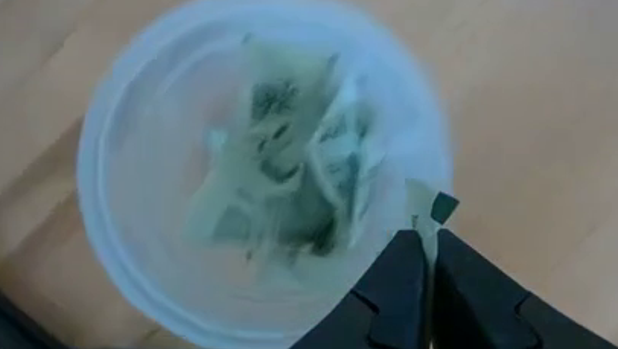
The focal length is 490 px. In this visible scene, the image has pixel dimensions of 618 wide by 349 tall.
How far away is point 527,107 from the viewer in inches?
8.82

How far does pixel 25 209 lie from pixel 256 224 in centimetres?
11.6

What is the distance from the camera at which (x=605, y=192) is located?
0.227 metres

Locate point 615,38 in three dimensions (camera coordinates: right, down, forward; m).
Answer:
(0.147, -0.065, 0.220)

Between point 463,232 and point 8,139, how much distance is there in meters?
0.209

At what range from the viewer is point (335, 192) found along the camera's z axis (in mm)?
179

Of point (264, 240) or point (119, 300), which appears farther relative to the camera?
point (119, 300)

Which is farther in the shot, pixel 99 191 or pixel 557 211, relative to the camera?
pixel 557 211

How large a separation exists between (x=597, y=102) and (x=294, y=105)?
0.151 meters

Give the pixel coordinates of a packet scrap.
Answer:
[439,206]

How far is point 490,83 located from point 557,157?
0.049 meters

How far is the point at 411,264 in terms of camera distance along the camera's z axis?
0.085m

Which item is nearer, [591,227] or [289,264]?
[289,264]

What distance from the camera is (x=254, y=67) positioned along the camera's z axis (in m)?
0.175

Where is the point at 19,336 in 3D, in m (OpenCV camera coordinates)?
(-0.124, 0.070, 0.226)

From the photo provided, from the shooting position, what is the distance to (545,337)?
58 mm

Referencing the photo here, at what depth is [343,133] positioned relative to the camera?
6.94 inches

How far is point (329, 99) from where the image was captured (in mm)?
175
